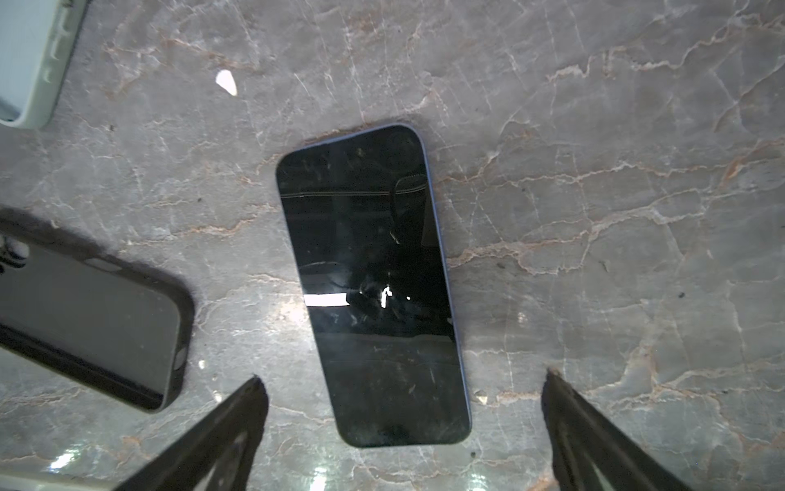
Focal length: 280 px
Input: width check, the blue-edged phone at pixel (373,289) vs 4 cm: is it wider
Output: yes
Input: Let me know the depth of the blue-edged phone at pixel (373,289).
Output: 0.132 m
